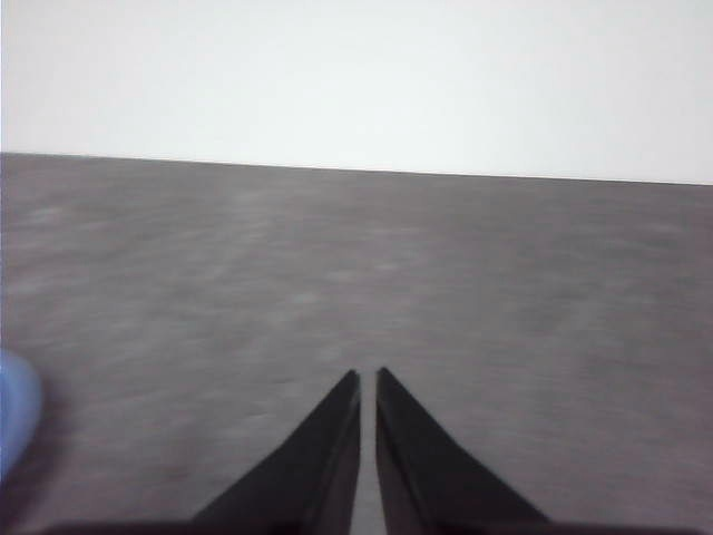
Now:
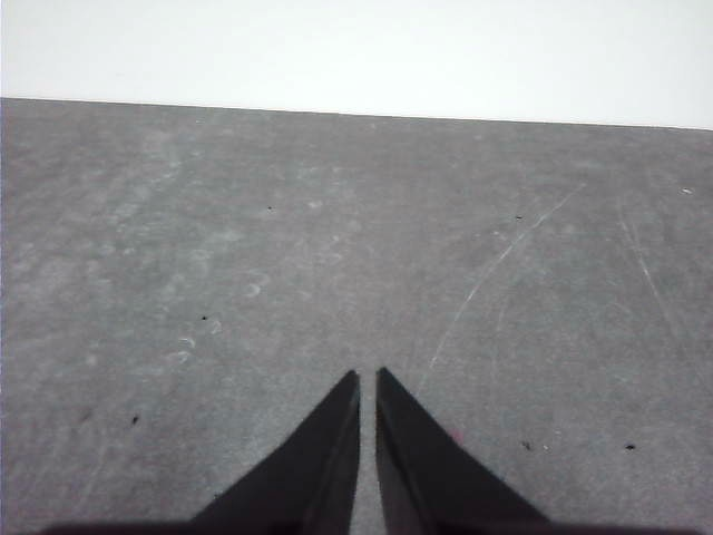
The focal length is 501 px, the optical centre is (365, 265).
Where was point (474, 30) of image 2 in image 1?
[544, 96]
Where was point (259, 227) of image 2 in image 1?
[340, 288]
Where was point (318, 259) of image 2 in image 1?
[394, 321]
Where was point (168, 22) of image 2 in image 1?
[262, 94]
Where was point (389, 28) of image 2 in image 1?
[461, 95]
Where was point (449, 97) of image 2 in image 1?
[518, 157]
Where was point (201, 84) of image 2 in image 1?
[287, 146]
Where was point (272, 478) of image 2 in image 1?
on the gripper
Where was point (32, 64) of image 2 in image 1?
[143, 129]
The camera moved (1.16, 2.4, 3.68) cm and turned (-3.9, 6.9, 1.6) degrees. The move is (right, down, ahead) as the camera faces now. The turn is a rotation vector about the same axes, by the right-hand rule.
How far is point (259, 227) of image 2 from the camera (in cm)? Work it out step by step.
Match in image 1: (340, 288)
Lens distortion: small
Corrected for the turn = (340, 288) rotated by (3.9, -6.9, -1.6) degrees = (279, 255)
Parallax in y = 255 − 227 = 28 px
Pixels from centre = 255 − 265 = -10 px
Depth = (focal length × move down − pixels from centre × move ahead) / parallax = (501 × 2.4 − (-10) × 3.68) / 28 = (1202.4 − (-36.8)) / 28 = 1239.2 / 28 = 44.3 cm
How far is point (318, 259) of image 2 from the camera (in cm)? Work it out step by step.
Match in image 1: (394, 321)
Lens distortion: small
Corrected for the turn = (394, 321) rotated by (3.9, -6.9, -1.6) degrees = (335, 287)
Parallax in y = 287 − 259 = 28 px
Pixels from centre = 287 − 265 = 22 px
Depth = (focal length × move down − pixels from centre × move ahead) / parallax = (501 × 2.4 − 22 × 3.68) / 28 = (1202.4 − 80.96) / 28 = 1121.44 / 28 = 40.1 cm
